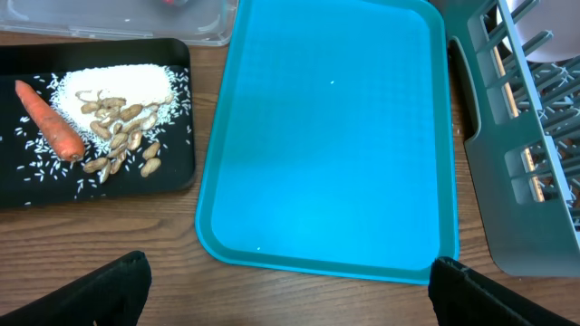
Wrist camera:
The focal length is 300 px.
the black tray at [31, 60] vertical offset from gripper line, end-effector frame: Up by 3.1cm.
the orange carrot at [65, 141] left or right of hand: Left.
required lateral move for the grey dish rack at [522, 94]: Right.
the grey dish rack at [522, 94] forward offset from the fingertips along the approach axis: 26.0cm.
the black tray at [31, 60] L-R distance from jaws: Left by 30.4cm.
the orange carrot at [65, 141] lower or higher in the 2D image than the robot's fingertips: Higher.
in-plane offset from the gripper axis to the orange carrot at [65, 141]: Left by 23.8cm, then down by 4.2cm.
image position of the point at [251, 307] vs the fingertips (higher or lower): Lower.
